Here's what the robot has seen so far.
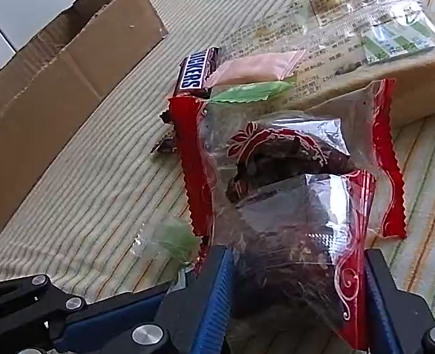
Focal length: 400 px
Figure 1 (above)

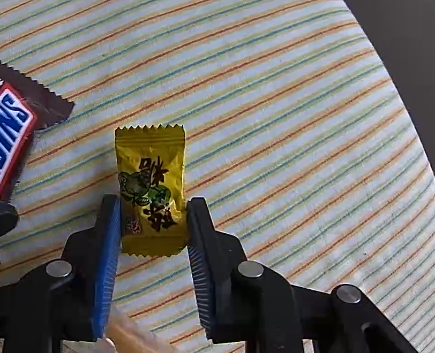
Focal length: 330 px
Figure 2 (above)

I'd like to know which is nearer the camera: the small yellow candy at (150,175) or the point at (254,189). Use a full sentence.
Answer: The small yellow candy at (150,175) and the point at (254,189) differ in depth, and the closer of them is the small yellow candy at (150,175).
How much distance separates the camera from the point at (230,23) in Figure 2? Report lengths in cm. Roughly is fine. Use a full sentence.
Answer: The camera sees the point at (230,23) in Figure 2 at a depth of 14 cm.
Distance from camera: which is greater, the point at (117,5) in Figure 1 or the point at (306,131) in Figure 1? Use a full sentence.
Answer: Of the point at (117,5) in Figure 1 and the point at (306,131) in Figure 1, the camera is farther from the point at (117,5) in Figure 1.
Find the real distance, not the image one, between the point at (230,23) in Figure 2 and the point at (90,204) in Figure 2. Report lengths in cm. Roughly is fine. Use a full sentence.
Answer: The point at (230,23) in Figure 2 and the point at (90,204) in Figure 2 sit about 10 cm from each other.
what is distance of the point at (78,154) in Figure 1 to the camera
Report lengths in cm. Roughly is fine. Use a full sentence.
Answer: The distance from the camera to the point at (78,154) in Figure 1 comes out to 30 cm.
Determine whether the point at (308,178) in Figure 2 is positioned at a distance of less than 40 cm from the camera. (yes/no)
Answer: yes
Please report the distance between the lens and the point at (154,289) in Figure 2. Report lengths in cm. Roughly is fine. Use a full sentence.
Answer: Seen from the camera, the point at (154,289) in Figure 2 lies at a depth of 13 cm.
